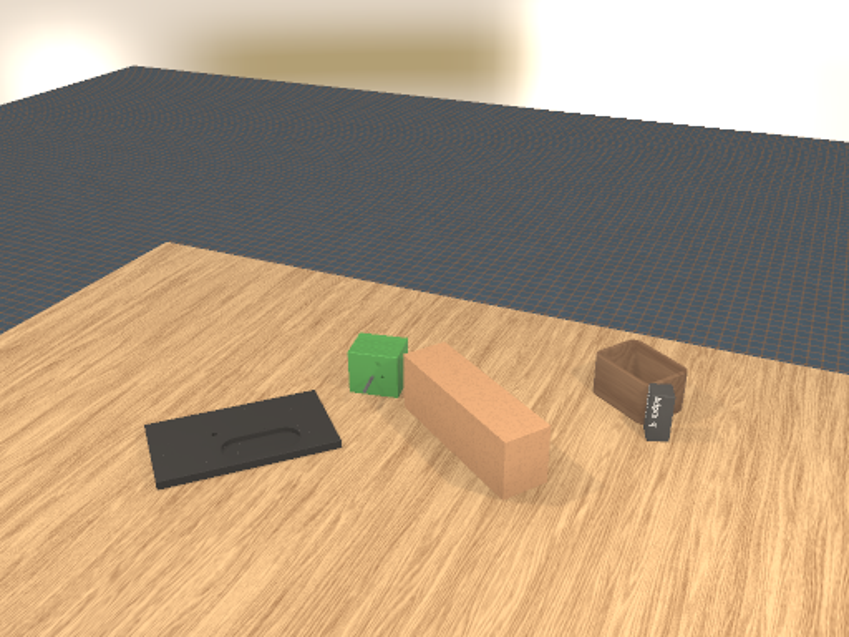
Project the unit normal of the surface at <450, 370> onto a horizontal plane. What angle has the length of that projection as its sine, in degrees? 0°
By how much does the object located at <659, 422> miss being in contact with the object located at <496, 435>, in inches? 5.7 in
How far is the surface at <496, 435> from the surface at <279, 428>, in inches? 10.8 in
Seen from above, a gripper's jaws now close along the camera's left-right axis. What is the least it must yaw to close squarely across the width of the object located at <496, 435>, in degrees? 31°
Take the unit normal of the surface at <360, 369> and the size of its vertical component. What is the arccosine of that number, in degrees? 89°
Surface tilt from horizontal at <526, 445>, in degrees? 89°
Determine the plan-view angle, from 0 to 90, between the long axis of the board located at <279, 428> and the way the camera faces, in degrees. 69°
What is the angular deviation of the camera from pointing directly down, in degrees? 62°
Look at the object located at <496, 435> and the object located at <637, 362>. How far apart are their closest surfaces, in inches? 6.3 in
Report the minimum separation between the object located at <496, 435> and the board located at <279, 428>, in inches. 3.8 in
